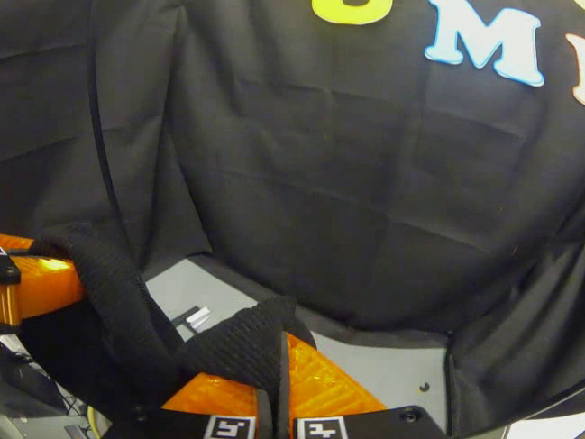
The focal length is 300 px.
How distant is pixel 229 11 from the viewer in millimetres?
696

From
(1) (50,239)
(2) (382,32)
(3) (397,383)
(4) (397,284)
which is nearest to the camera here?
(1) (50,239)

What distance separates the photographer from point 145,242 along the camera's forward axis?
98.6 cm

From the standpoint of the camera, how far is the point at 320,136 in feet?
2.62

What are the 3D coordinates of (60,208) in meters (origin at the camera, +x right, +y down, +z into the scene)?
(-0.788, -0.038, 0.758)

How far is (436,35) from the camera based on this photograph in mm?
563

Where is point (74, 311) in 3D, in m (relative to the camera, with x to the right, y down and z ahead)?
(-0.132, 0.065, 0.132)

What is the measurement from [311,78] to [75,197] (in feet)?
2.91

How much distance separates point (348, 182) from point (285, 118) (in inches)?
11.18

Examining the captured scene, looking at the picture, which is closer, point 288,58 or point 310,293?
point 288,58

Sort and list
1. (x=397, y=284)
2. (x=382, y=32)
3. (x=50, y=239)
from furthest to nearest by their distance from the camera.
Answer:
(x=397, y=284), (x=382, y=32), (x=50, y=239)

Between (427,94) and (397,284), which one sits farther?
(397,284)

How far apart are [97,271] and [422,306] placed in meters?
1.06

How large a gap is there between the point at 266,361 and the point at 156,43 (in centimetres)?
110.6

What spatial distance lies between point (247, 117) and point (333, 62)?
327mm

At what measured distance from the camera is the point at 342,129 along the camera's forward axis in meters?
0.77

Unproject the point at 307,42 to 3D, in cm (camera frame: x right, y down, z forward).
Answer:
(5.2, -57.2, 68.7)

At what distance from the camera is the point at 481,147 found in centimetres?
66.1

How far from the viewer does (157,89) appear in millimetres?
831

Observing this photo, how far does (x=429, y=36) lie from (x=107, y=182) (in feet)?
2.96

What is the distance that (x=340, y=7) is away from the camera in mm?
603

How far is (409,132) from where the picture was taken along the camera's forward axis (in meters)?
0.71

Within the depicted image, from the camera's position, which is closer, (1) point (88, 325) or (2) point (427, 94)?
(1) point (88, 325)
